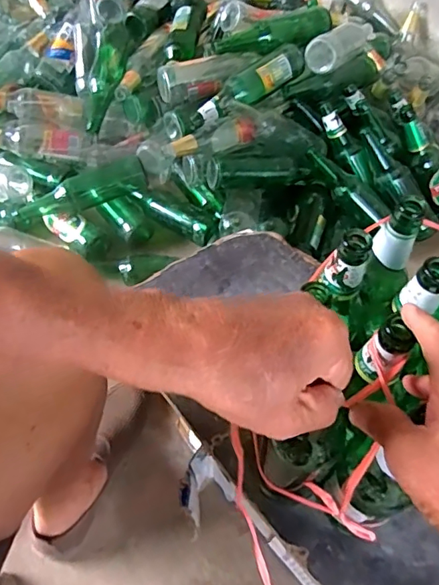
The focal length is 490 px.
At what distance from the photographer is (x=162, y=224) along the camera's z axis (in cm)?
103.5

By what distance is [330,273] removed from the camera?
447 millimetres

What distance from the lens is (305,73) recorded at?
0.995m

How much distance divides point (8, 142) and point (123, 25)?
1.277 feet

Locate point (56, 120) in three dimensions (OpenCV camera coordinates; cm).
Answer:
(-35.9, -38.2, 106.5)

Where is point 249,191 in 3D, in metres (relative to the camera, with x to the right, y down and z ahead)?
(0.063, -0.209, 1.004)

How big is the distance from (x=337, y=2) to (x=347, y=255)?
45.46 inches

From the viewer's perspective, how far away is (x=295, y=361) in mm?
261

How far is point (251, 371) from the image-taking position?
9.94 inches

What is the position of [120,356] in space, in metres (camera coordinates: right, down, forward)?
(-0.047, 0.029, 0.235)

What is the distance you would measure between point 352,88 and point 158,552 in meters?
0.929

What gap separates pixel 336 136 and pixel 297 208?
16.9cm

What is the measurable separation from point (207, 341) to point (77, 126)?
973 millimetres

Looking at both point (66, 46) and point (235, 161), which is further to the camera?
point (66, 46)

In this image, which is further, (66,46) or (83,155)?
(66,46)

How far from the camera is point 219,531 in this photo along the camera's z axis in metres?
0.749

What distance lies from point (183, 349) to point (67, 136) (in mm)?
943

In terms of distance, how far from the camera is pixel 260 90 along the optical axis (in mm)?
939

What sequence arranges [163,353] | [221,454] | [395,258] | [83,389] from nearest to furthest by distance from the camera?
[163,353] < [83,389] < [395,258] < [221,454]

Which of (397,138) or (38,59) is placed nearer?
(397,138)

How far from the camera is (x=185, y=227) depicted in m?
0.998

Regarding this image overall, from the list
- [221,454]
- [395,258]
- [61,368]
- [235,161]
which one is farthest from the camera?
[235,161]

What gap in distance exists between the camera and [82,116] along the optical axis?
107.5 centimetres
